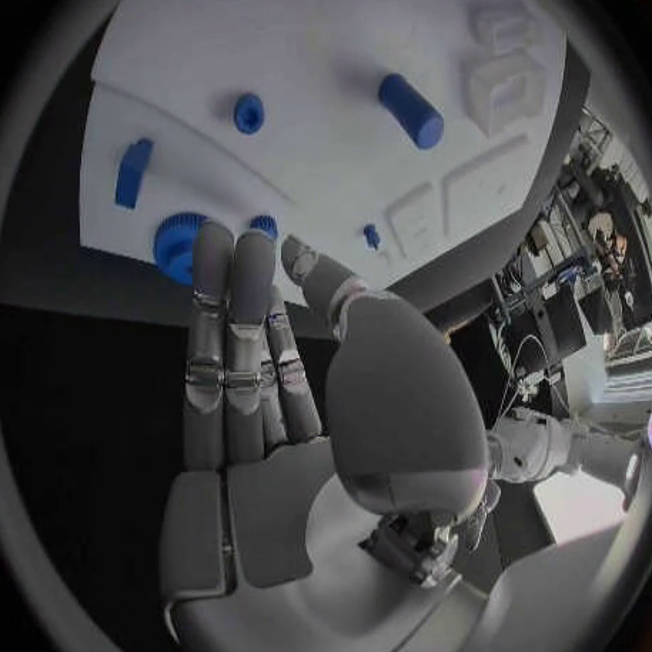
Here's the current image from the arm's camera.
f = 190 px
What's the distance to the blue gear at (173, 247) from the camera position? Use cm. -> ~11 cm
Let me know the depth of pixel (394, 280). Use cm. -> ~32 cm
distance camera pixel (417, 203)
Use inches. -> ~6 in
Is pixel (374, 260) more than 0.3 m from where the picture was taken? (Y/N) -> N
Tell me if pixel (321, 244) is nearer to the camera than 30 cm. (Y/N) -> Y
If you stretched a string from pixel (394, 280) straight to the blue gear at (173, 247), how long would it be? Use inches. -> ~12 in
